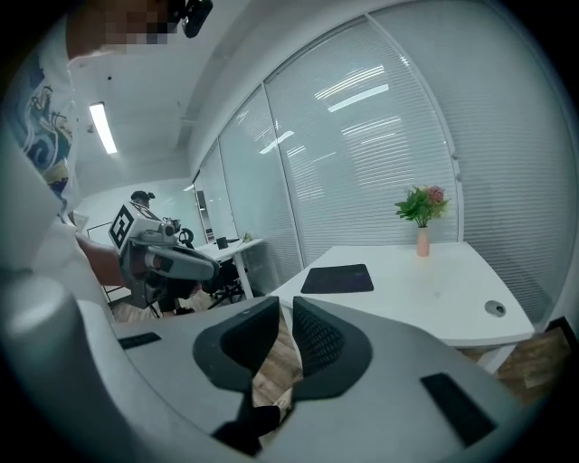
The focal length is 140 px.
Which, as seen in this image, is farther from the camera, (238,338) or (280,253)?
(280,253)

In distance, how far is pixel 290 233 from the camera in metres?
1.237

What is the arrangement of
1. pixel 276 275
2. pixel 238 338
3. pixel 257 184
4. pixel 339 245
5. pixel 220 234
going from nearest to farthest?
pixel 238 338 < pixel 339 245 < pixel 257 184 < pixel 276 275 < pixel 220 234

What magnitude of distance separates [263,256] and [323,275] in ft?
3.806

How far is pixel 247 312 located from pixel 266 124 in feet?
4.895

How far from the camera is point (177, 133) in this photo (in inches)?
97.69

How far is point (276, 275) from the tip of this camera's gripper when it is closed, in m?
1.549

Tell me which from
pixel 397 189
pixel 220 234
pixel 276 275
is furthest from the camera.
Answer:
pixel 220 234

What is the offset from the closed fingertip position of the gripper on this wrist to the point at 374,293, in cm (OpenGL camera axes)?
(28.5, -15.9, -27.8)

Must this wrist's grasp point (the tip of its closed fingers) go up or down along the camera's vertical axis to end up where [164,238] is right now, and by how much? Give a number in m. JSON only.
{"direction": "up", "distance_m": 0.037}

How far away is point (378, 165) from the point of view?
2.183 ft

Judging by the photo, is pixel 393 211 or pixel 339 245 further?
pixel 339 245

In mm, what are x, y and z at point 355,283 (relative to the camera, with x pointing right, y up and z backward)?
(251, -205, -466)

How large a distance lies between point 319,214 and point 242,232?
1.238 m

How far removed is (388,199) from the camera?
67.7 centimetres

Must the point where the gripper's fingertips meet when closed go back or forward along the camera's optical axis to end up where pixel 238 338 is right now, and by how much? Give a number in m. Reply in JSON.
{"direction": "back", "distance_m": 0.046}

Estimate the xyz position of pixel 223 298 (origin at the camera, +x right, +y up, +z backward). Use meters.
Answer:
(-0.947, -1.009, -1.742)

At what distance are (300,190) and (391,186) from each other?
2.104ft

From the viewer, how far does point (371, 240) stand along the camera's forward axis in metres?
0.793

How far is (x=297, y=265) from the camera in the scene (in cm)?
128.4

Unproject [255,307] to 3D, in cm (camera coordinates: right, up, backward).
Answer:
(-2.4, -5.6, -8.9)

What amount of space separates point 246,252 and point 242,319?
198.3cm

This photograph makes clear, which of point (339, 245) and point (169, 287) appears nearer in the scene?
point (169, 287)

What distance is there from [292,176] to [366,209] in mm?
628

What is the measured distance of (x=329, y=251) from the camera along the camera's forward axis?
0.859 metres

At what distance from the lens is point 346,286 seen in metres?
0.468

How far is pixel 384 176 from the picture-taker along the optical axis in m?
0.662
